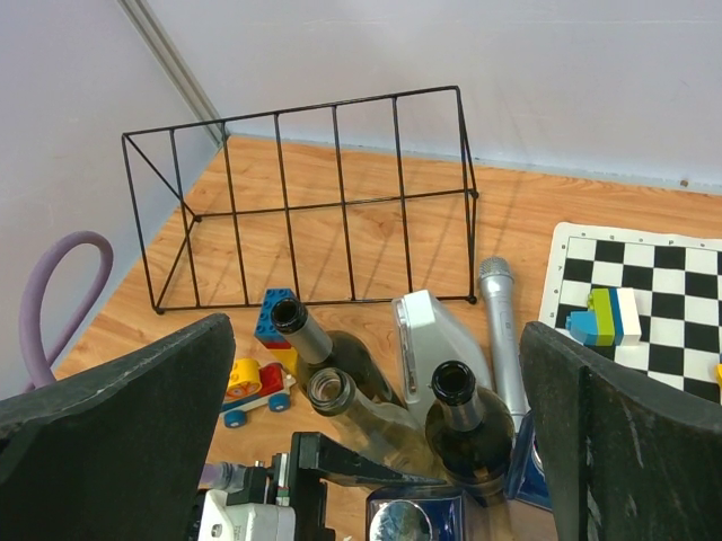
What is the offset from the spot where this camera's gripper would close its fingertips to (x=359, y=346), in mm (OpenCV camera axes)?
(-5, 55, 309)

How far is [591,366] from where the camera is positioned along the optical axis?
0.096 m

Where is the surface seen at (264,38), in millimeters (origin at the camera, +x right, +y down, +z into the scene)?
(-158, -383, 806)

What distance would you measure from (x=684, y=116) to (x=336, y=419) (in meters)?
0.608

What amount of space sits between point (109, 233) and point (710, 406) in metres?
0.985

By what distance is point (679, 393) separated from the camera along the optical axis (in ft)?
0.265

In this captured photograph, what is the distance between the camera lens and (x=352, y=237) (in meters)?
0.790

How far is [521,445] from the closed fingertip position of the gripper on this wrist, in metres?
0.199

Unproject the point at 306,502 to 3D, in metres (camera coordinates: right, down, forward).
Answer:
(-0.032, 0.137, 0.288)

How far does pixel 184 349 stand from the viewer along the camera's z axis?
0.118 metres

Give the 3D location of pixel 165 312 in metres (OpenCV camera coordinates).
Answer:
(-0.317, 0.069, 0.811)

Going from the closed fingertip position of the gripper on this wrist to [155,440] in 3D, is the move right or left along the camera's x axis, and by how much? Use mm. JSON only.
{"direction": "left", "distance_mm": 48}

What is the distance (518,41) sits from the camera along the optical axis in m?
0.624

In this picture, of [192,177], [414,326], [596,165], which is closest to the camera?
[414,326]

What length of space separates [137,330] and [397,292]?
0.433m

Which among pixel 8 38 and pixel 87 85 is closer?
pixel 8 38

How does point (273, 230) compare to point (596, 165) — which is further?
point (273, 230)

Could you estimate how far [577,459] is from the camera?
96 mm

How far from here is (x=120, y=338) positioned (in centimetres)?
80.7

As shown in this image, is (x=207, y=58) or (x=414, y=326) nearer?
(x=414, y=326)

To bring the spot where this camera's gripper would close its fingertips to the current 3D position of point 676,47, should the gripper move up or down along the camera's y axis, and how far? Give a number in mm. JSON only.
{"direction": "up", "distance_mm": 282}

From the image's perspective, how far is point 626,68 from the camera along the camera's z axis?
0.590 metres

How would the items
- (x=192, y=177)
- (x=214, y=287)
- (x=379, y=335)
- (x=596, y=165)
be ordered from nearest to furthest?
(x=379, y=335) → (x=596, y=165) → (x=214, y=287) → (x=192, y=177)

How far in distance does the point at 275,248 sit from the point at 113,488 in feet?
2.435

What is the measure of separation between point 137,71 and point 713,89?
91.0 cm

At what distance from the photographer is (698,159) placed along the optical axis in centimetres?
64.9

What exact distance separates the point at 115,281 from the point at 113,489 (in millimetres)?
933
